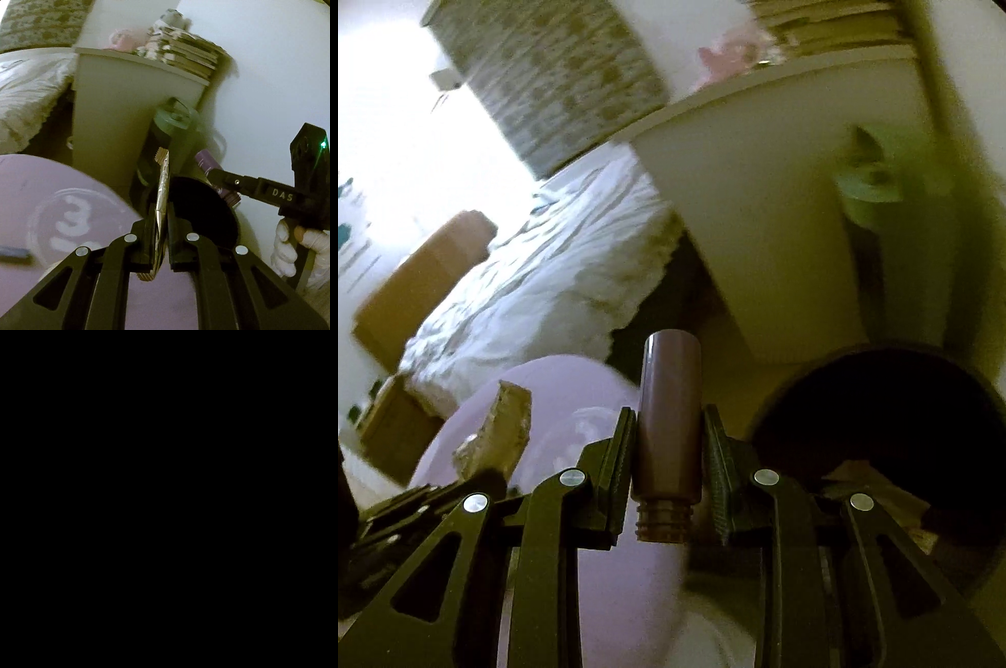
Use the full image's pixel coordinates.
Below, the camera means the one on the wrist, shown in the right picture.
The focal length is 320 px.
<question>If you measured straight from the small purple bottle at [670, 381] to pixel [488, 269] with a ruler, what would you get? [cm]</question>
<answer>Looks like 250.1 cm.</answer>
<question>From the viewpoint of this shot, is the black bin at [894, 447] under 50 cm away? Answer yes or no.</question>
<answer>Yes</answer>
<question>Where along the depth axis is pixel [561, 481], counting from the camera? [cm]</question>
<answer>7.8 cm from the camera.</answer>
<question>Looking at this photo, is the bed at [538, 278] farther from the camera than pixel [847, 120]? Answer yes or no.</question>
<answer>Yes</answer>
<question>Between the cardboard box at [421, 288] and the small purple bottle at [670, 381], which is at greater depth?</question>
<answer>The cardboard box is the farther one.</answer>
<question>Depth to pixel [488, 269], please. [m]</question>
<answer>About 2.125 m.</answer>
